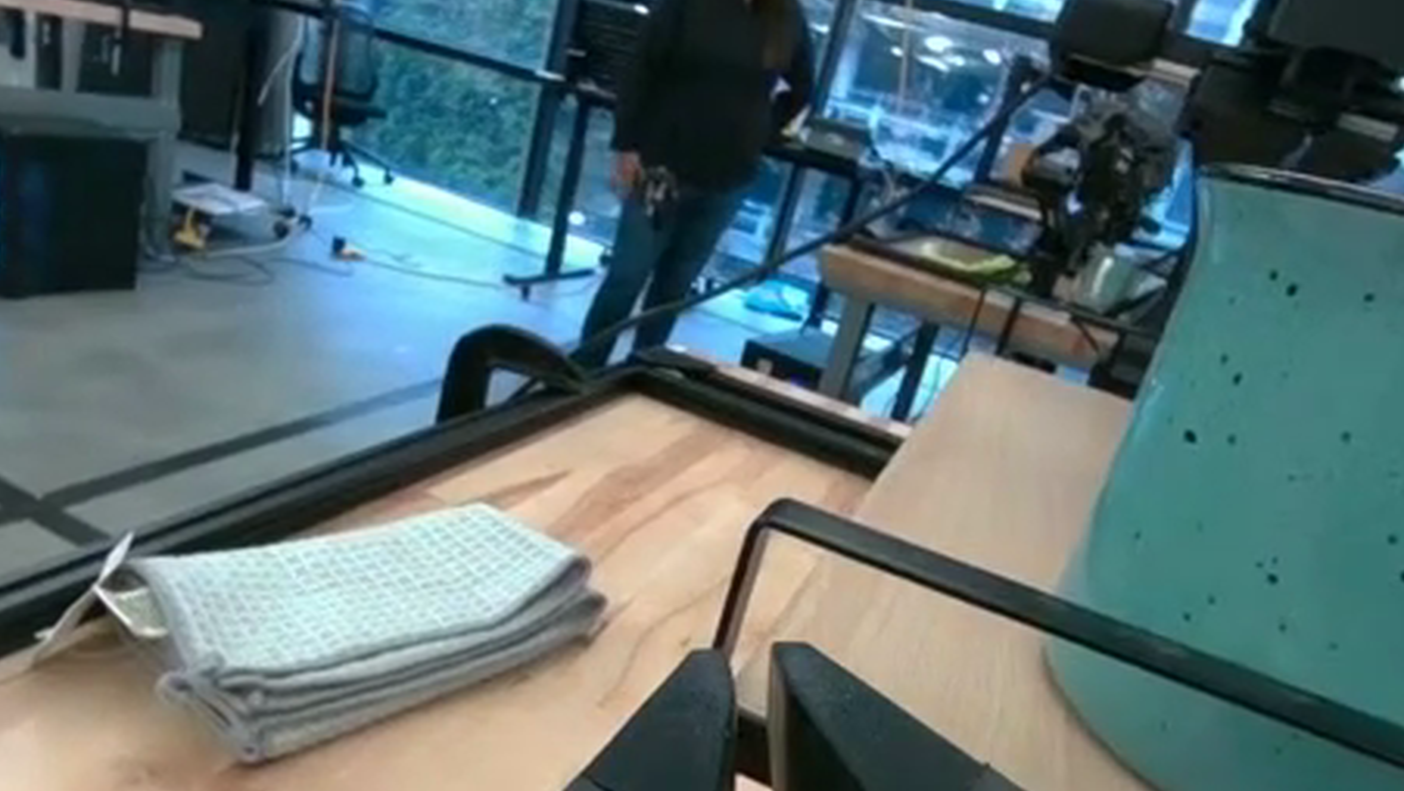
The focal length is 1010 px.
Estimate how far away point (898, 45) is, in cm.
405.5
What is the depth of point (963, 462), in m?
0.341
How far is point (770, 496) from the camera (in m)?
0.688
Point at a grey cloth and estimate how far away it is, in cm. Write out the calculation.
Pixel: (334, 627)
Endpoints: (167, 665), (600, 595)
Span in the image = √((600 - 167)² + (665 - 595)²) = 439 px
Physical span ≈ 17.9 cm
Depth = focal length × physical span / span in the image = 1010 × 17.9 / 439 = 41.2 cm
